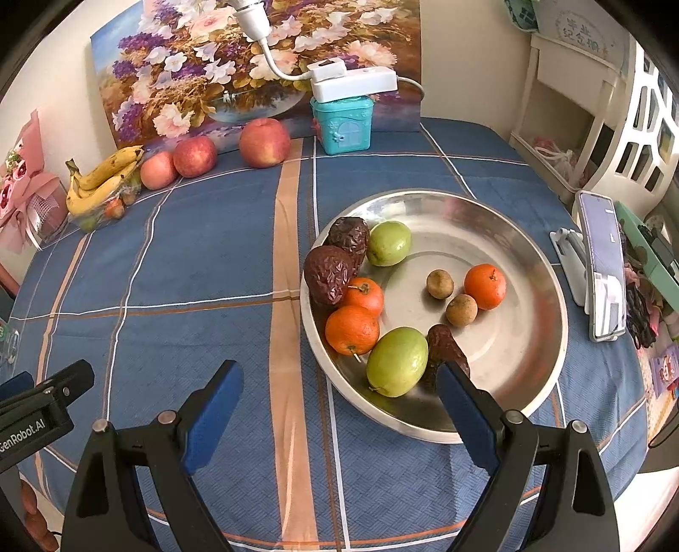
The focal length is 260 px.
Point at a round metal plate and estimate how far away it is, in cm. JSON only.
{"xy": [514, 344], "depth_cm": 18.4}
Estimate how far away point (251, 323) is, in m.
0.211
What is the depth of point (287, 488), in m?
0.141
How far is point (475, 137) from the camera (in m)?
0.378
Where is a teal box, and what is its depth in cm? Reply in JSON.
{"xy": [343, 123], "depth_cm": 30.0}
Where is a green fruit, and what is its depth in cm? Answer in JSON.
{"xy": [397, 363], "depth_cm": 15.3}
